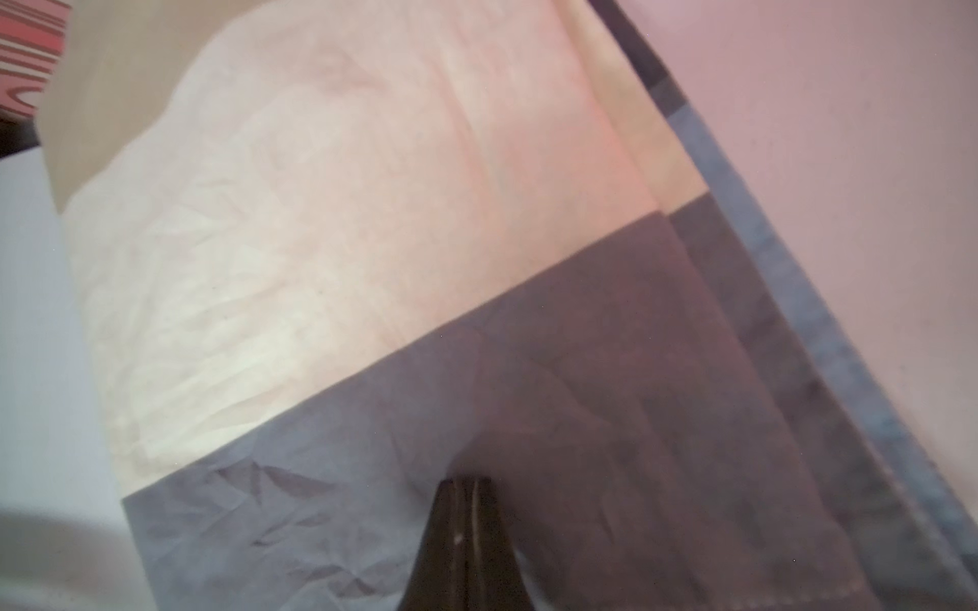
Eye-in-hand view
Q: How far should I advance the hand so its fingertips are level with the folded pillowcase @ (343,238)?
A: Looks like 3.4 centimetres.
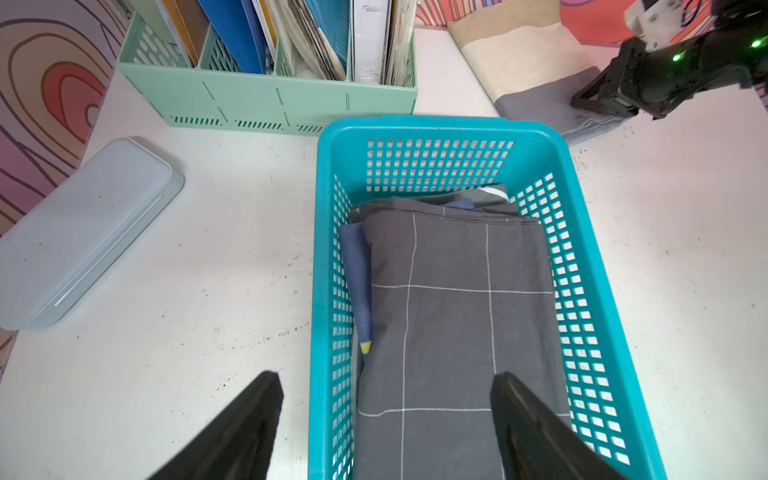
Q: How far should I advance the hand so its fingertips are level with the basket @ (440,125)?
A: Looks like 23.4 centimetres.
